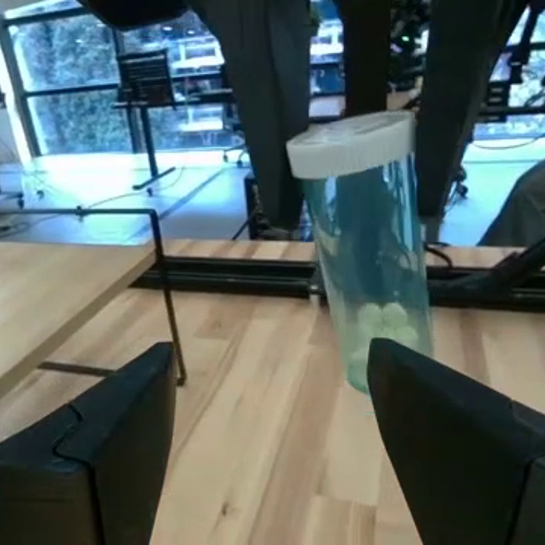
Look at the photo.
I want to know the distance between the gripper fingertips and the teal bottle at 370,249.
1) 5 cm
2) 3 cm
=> 2) 3 cm
